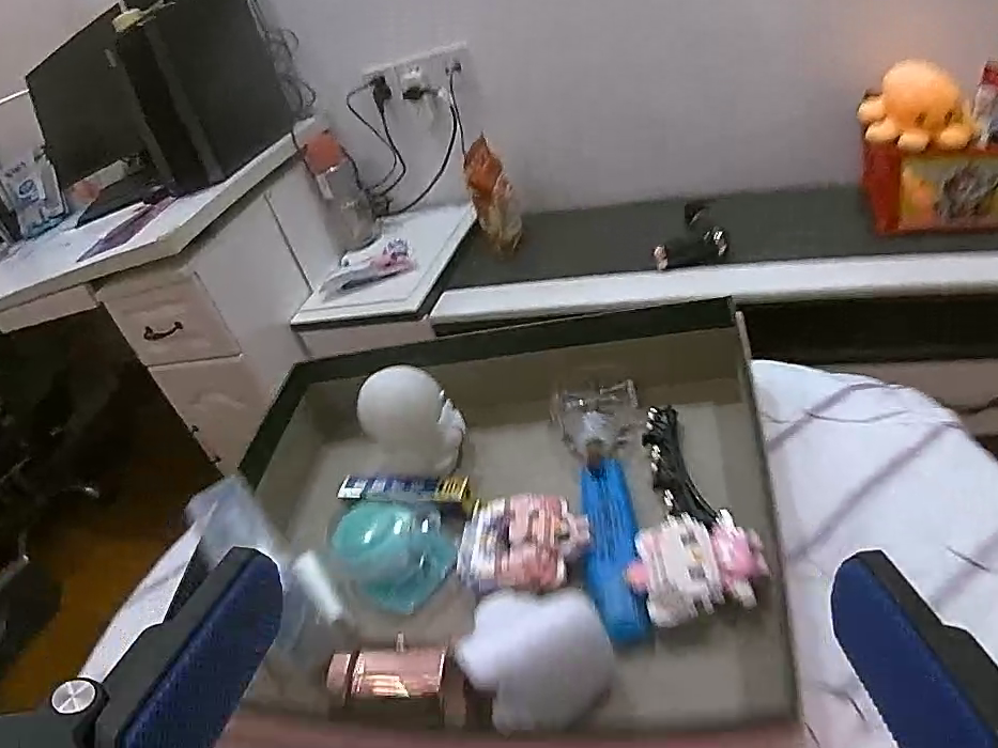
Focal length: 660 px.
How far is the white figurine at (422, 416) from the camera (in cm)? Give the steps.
Real size ≈ 4.6 cm
Opposite edges: (375, 442), (450, 402)
Size in the image = √((450 − 375)² + (442 − 402)²) = 85 px
Depth = focal length × real size ÷ size in the image = 660 × 4.6 ÷ 85 = 35.7 cm
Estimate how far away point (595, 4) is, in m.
1.077
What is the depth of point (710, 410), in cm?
36.3
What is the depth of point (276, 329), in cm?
118.6
